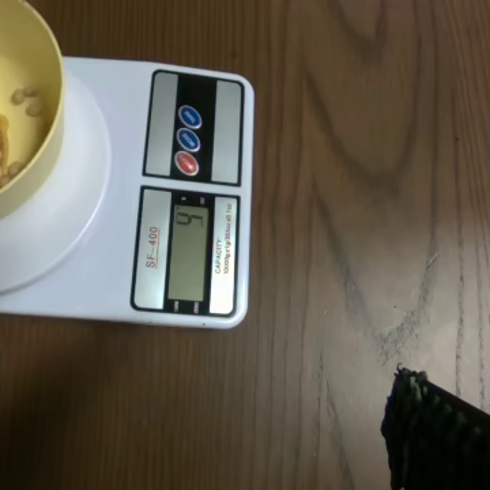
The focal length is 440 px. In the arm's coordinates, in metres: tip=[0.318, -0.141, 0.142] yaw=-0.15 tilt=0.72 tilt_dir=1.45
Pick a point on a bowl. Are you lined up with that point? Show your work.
Bowl: pixel (40, 83)
Where the gripper would land, going straight down: (188, 379)
Error right in the picture ≈ -0.073 m
Error up in the picture ≈ 0.141 m
Picture right, in the arm's axes = (cos(yaw), sin(yaw)) = (cos(-0.15), sin(-0.15)) = (0.989, -0.149)
Picture up, in the arm's axes = (-sin(yaw), cos(yaw)) = (0.149, 0.989)
Move = error right × picture right + error up × picture up = -0.073 × (0.989, -0.149) + 0.141 × (0.149, 0.989) = (-0.051, 0.150) m
Goal = tip + move = (0.318, -0.141) + (-0.051, 0.150) = (0.267, 0.009) m
Length of the move = √((-0.051)² + 0.150²) = 0.158 m
Lined up (within 0.02 m)? 0.158 ≥ 0.02, so no
